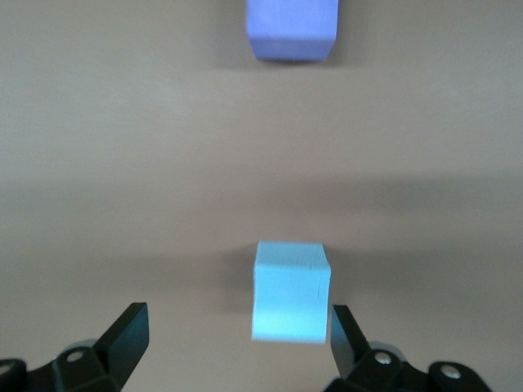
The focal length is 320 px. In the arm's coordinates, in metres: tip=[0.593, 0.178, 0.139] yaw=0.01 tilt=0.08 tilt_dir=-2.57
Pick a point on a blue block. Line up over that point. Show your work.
Blue block: pixel (292, 290)
Spot straight below the gripper: (257, 251)
Error right in the picture ≈ 0.028 m
Error up in the picture ≈ -0.023 m
Picture right, in the arm's axes = (cos(yaw), sin(yaw)) = (cos(0.01), sin(0.01)) = (1.000, 0.010)
Picture up, in the arm's axes = (-sin(yaw), cos(yaw)) = (-0.010, 1.000)
Move = error right × picture right + error up × picture up = 0.028 × (1.000, 0.010) + (-0.023) × (-0.010, 1.000) = (0.028, -0.023) m
New position = tip + move = (0.593, 0.178) + (0.028, -0.023) = (0.621, 0.155) m
Distance to move = √(0.028² + (-0.023)²) = 0.036 m
Lined up before the move (within 0.02 m)? 0.036 ≥ 0.02, so no
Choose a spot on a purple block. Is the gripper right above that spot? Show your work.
Purple block: pixel (292, 28)
Spot straight below the gripper: (257, 251)
Error right in the picture ≈ 0.029 m
Error up in the picture ≈ 0.162 m
Picture right, in the arm's axes = (cos(yaw), sin(yaw)) = (cos(0.01), sin(0.01)) = (1.000, 0.010)
Picture up, in the arm's axes = (-sin(yaw), cos(yaw)) = (-0.010, 1.000)
Move = error right × picture right + error up × picture up = 0.029 × (1.000, 0.010) + 0.162 × (-0.010, 1.000) = (0.027, 0.162) m
New position = tip + move = (0.593, 0.178) + (0.027, 0.162) = (0.620, 0.340) m
Distance to move = √(0.027² + 0.162²) = 0.164 m
Lined up (within 0.02 m)? 0.164 ≥ 0.02, so no
